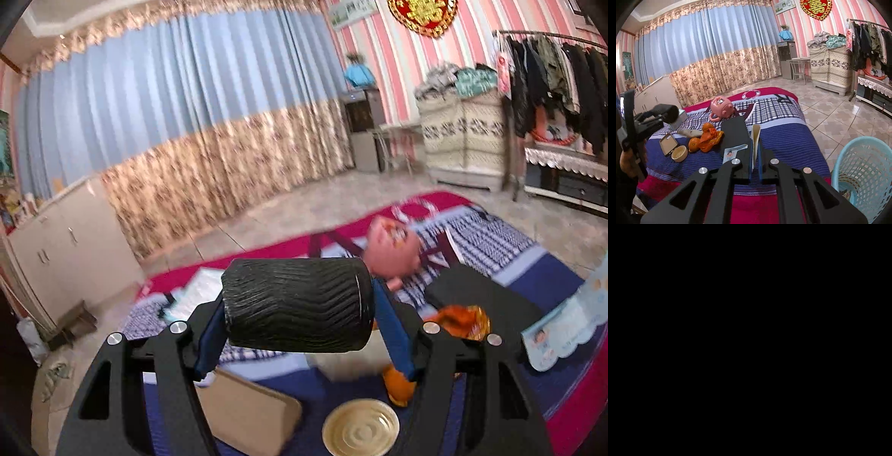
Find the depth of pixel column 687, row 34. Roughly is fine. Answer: About 1.5 m.
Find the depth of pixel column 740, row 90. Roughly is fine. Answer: About 2.4 m.
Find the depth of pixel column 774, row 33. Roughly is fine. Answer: About 2.3 m.
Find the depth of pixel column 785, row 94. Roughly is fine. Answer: About 0.5 m.
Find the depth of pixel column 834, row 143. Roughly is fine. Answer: About 0.7 m.
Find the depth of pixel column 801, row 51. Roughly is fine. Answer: About 2.1 m.
